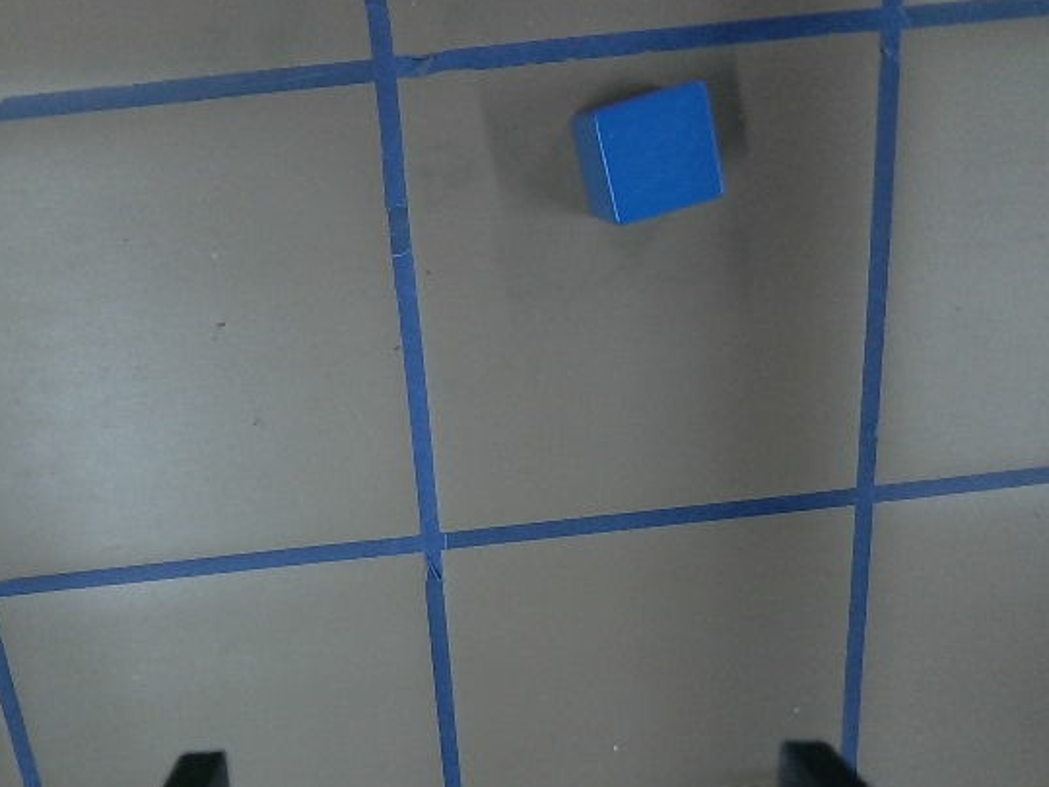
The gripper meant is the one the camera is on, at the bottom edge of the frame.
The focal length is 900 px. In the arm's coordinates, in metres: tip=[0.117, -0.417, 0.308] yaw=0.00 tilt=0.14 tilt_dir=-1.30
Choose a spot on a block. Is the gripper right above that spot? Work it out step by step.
Block: pixel (649, 154)
Going straight down, the gripper lands at: (431, 405)
Offset right in the picture ≈ 0.094 m
Offset up in the picture ≈ 0.118 m
Picture right, in the arm's axes = (cos(yaw), sin(yaw)) = (cos(0.00), sin(0.00)) = (1.000, 0.000)
Picture up, in the arm's axes = (-sin(yaw), cos(yaw)) = (0.000, 1.000)
Move = offset right × picture right + offset up × picture up = 0.094 × (1.000, 0.000) + 0.118 × (0.000, 1.000) = (0.094, 0.118) m
Target = tip + move = (0.117, -0.417) + (0.094, 0.118) = (0.211, -0.299) m
Distance to move = √(0.094² + 0.118²) = 0.151 m
Lined up (within 0.02 m)? 0.151 ≥ 0.02, so no
